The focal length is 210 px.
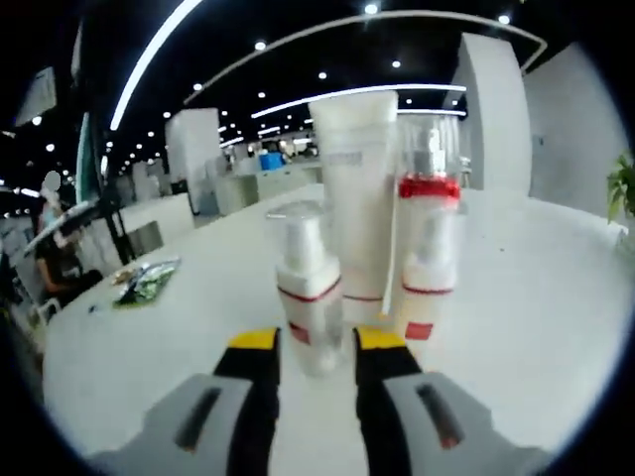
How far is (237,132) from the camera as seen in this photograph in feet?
16.207

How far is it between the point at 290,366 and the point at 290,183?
2.624 meters

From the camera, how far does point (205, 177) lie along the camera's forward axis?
3708 millimetres

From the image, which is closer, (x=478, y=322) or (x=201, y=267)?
(x=478, y=322)

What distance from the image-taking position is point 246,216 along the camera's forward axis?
23.81 inches

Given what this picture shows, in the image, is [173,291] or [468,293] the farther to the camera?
[173,291]

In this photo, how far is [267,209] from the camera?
2.140 ft

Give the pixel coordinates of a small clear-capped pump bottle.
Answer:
(306, 288)

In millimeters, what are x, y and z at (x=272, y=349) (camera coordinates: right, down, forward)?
(-21, 53, 85)

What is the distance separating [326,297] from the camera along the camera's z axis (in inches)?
3.75

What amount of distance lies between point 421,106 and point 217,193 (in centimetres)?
532.8

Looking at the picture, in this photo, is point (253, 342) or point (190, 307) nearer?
point (253, 342)

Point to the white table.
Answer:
[536, 297]

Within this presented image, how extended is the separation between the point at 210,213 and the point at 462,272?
4.328 m

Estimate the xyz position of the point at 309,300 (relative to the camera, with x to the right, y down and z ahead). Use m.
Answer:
(-0.004, 0.030, 0.092)

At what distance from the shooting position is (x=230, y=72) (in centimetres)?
263.1

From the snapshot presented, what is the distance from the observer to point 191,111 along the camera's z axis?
329.2 centimetres

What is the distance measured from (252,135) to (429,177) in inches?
237.89

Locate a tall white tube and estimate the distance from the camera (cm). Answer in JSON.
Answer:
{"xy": [352, 198], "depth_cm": 12.4}

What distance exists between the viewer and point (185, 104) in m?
3.209
